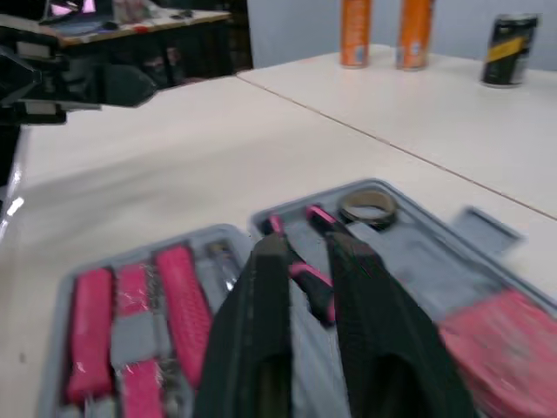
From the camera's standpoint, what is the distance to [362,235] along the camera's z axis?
0.236m

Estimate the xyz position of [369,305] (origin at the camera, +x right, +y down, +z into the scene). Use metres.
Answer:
(0.018, 0.019, 0.068)

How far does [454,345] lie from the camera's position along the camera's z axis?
15.5 centimetres

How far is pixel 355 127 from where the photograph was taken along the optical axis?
16.76 inches

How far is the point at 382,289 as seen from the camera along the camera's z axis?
72mm

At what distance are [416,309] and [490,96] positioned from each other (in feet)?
1.678

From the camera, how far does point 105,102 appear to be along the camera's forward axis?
255 millimetres

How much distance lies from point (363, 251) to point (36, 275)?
0.277 m

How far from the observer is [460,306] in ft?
0.593

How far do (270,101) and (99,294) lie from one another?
41.8 centimetres

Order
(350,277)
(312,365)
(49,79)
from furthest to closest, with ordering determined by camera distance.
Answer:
(49,79) > (312,365) > (350,277)

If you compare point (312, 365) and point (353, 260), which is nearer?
point (353, 260)

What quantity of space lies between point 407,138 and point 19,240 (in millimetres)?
403

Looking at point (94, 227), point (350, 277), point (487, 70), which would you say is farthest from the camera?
point (487, 70)

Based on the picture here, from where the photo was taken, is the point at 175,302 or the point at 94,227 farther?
the point at 94,227

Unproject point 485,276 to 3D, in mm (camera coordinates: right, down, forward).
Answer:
(118, 38, 195)

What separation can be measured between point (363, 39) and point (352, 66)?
0.051 m

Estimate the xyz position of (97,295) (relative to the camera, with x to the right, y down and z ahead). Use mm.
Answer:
(-112, 52, 206)

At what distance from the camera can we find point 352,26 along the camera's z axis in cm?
63.0

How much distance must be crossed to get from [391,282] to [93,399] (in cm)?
15.9

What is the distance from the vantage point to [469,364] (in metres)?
0.147

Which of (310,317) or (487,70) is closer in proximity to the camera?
(310,317)

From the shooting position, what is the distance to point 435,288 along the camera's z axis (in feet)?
0.634
